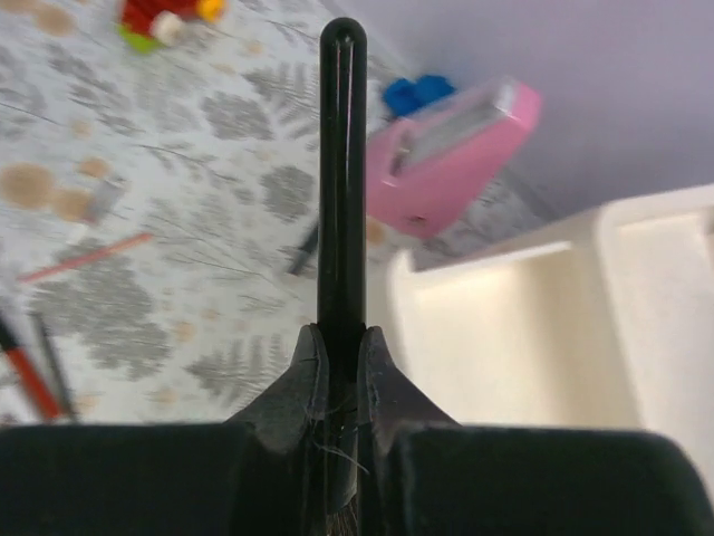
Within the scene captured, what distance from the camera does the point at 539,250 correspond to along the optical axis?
0.307 m

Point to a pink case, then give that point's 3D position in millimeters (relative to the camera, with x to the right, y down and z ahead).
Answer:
[451, 146], at (79, -102, 410)

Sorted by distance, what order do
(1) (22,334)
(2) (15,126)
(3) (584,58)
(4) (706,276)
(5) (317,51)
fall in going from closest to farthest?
(4) (706,276) → (1) (22,334) → (2) (15,126) → (3) (584,58) → (5) (317,51)

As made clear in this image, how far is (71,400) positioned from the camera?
0.382 meters

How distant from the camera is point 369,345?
0.119 metres

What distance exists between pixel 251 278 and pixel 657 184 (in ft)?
1.477

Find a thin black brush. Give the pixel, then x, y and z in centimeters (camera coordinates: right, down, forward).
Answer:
(340,168), at (-0.4, -2.5, 12.0)

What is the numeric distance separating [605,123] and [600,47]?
86 millimetres

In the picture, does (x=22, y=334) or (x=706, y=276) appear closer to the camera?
(x=706, y=276)

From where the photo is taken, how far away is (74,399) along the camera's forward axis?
384 millimetres

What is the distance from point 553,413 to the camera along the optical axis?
0.356 meters

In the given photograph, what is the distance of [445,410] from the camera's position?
33.6 cm

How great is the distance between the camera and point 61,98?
1.392ft

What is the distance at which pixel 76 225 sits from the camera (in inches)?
16.10

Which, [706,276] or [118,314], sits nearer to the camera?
[706,276]

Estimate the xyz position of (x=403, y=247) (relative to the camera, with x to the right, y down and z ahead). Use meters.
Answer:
(0.051, -0.023, 0.534)

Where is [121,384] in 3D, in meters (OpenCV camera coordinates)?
(-0.199, 0.098, 0.399)

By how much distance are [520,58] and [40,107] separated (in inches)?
18.16

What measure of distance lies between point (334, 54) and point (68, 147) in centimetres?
39.5
